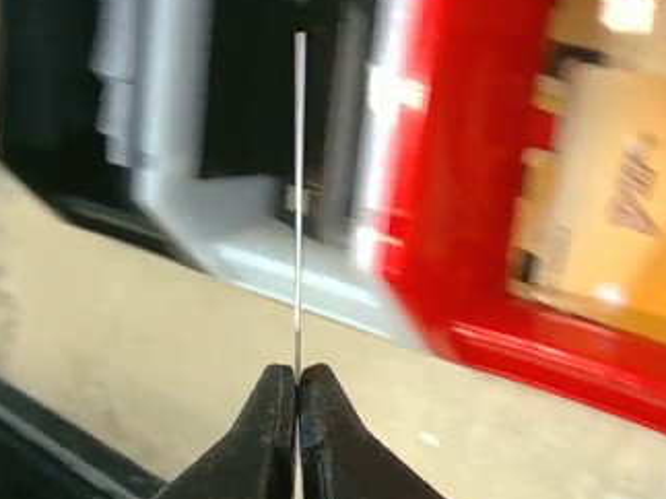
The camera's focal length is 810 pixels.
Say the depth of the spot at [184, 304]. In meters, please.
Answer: 0.441 m
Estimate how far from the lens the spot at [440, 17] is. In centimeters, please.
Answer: 24.4 cm
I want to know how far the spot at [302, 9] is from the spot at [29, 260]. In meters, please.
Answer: 0.280 m
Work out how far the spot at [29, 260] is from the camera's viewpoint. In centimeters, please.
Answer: 53.1 cm
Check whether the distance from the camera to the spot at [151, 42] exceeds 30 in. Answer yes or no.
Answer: no
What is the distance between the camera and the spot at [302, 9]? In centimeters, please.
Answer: 35.6 cm
